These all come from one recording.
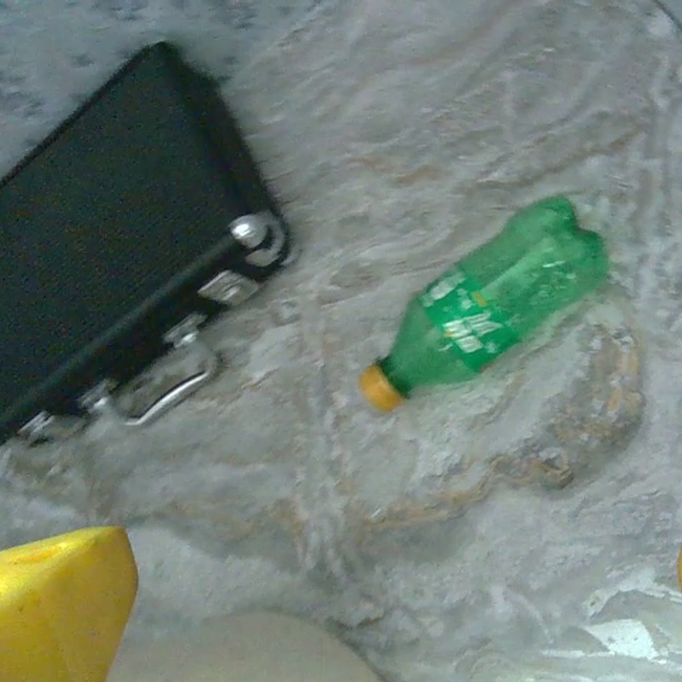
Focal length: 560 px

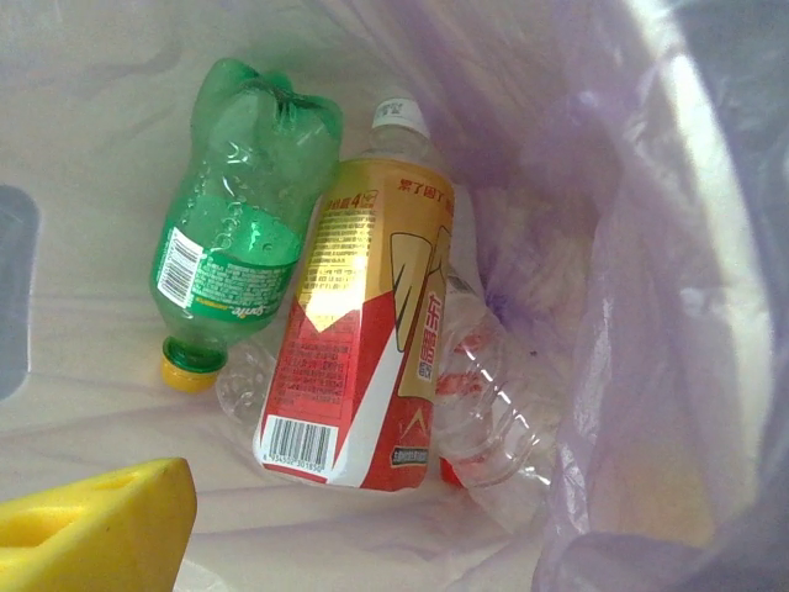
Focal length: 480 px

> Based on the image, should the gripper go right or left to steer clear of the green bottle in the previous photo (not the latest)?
left
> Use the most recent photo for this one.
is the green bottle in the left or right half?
left
